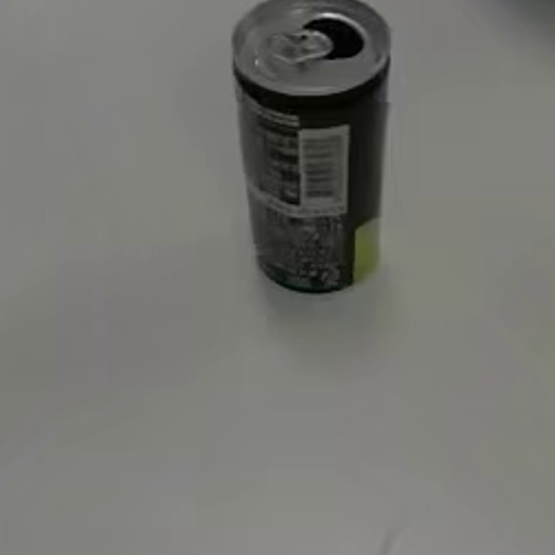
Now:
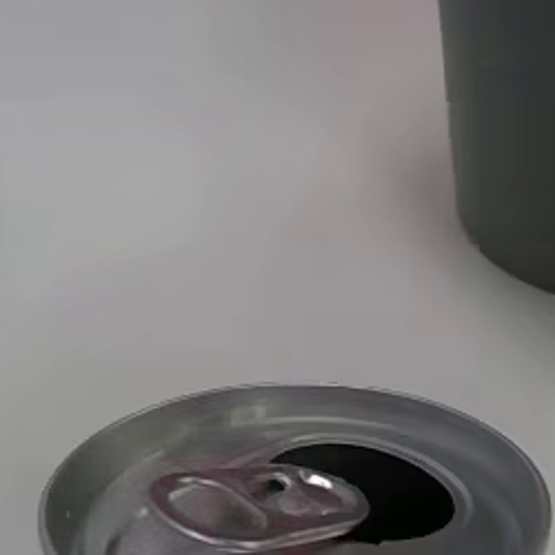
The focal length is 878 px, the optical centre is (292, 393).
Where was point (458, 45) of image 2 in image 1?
out of view
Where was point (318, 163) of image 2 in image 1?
out of view
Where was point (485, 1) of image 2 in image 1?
out of view
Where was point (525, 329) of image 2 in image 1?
[491, 0]
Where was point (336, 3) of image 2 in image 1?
out of view
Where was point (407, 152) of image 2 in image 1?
out of view
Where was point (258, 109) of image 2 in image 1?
out of view
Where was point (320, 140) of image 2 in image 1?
out of view
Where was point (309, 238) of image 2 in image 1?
out of view
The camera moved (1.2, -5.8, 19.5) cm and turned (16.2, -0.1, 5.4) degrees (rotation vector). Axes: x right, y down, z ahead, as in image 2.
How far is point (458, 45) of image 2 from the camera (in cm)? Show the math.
Match in image 1: out of view, so can't triangulate
Estimated depth ≈ 29.3 cm
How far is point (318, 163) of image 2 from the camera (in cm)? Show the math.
Match in image 1: out of view, so can't triangulate
Estimated depth ≈ 40.5 cm
